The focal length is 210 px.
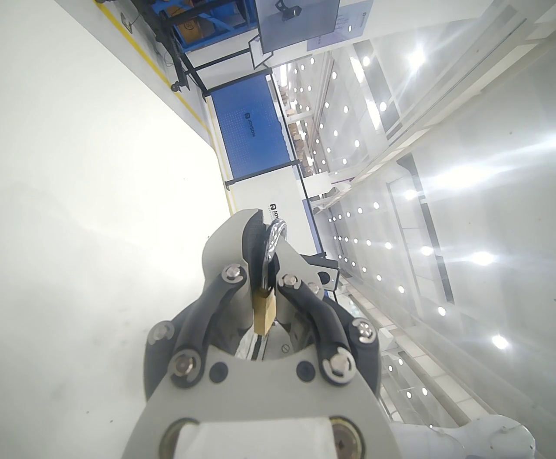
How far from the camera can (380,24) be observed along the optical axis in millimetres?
2618

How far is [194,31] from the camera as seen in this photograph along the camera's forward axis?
2.19 metres

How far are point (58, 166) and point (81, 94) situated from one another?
0.10 metres

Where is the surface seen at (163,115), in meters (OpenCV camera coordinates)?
(-0.201, -0.214, 0.384)

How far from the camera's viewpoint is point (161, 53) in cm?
201.1

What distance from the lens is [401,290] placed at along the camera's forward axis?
6026mm

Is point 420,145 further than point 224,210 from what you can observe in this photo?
Yes

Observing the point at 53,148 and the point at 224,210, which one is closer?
the point at 53,148

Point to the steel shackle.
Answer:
[274,237]

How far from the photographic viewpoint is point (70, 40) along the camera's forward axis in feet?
0.66

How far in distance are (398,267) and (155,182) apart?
7.03 meters

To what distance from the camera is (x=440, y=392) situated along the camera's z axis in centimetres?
424.6

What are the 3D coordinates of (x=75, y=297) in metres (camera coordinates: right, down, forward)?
(-0.159, 0.056, 0.161)

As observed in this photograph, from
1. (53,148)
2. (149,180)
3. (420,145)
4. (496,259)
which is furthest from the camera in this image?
(420,145)

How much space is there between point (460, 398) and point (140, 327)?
6.56m

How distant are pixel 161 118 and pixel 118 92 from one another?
0.10 m

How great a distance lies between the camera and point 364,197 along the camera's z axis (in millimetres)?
7192

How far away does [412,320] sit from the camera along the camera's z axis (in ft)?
18.64
